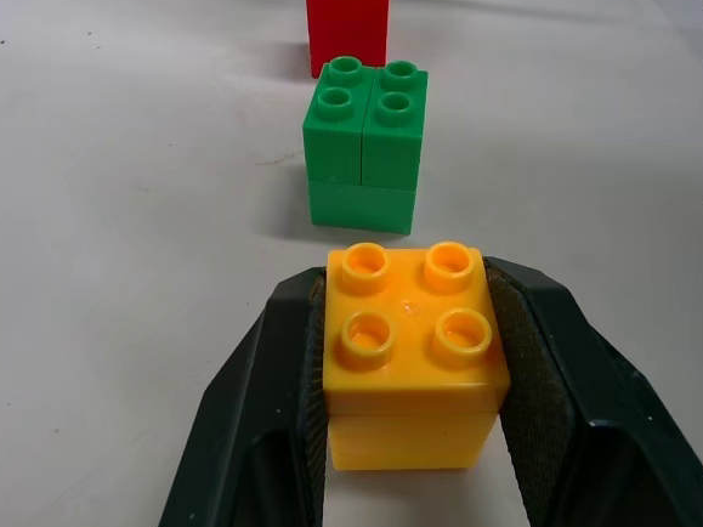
> Guess how far the yellow-orange cube is from the lens. Answer "NOT_FOUND" if you can't see it.
81 millimetres.
> Give me the depth of the spot at <357, 284>.
89 millimetres.
> I wonder if the spot at <234, 162> is further away from the camera than the spot at <443, 49>.
No.
